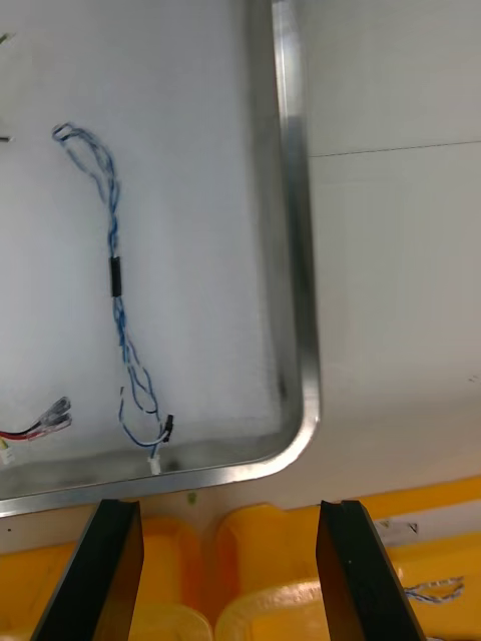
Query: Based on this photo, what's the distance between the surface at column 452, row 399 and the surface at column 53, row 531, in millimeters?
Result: Approximately 261 millimeters
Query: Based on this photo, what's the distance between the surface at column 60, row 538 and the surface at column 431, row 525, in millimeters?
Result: Approximately 219 millimeters
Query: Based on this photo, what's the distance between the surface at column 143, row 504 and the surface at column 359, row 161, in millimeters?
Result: Approximately 234 millimeters
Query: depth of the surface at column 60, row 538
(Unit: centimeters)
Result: Approximately 24.1 centimeters
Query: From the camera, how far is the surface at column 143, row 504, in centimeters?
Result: Approximately 24.1 centimeters
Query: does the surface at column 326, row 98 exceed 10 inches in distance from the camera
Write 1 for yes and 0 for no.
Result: 0
